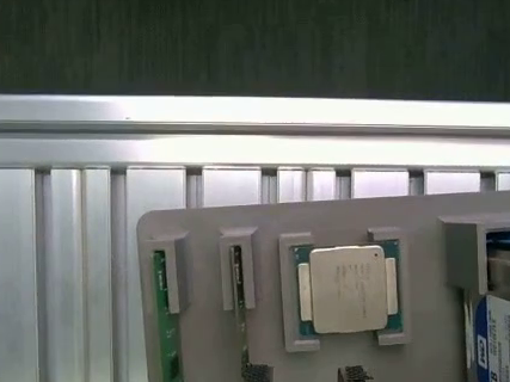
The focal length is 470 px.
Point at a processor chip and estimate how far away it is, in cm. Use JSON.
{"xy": [349, 275], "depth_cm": 23.5}
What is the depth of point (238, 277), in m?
0.224
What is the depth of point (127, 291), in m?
0.249
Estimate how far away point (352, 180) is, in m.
0.254
